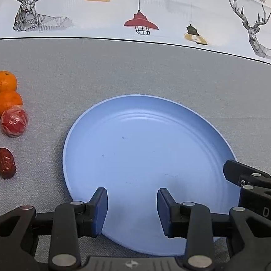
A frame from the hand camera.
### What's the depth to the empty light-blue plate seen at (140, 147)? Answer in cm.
27.3

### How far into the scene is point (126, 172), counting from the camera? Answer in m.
0.246

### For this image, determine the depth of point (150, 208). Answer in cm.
22.5

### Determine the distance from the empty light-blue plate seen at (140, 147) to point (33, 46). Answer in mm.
265

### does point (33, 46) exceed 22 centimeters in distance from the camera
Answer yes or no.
Yes

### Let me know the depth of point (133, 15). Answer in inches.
18.7

